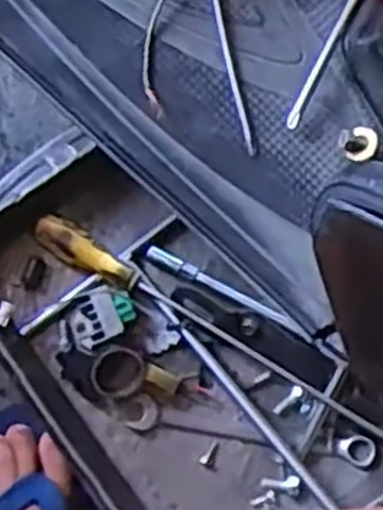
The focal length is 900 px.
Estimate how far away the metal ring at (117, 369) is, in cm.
67.7
